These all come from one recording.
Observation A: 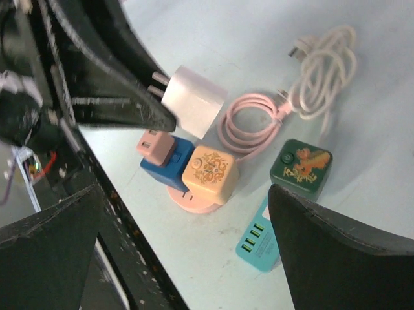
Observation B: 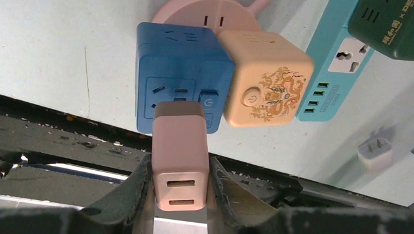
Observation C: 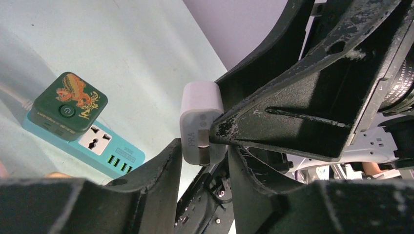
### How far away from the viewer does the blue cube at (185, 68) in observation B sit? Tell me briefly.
The blue cube at (185, 68) in observation B sits about 162mm away.

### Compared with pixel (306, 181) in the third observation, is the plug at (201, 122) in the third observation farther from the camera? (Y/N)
N

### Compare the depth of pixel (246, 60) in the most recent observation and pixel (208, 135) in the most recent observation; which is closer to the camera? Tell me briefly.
Looks like pixel (208, 135) in the most recent observation.

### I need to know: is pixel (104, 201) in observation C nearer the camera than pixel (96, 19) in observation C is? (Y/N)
Y

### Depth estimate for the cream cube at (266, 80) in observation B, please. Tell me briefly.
Close to 183mm.

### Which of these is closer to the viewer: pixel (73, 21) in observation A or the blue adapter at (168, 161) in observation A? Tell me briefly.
Pixel (73, 21) in observation A, I think.

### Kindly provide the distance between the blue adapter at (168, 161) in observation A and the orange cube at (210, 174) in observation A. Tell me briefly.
Around 60mm, point to point.

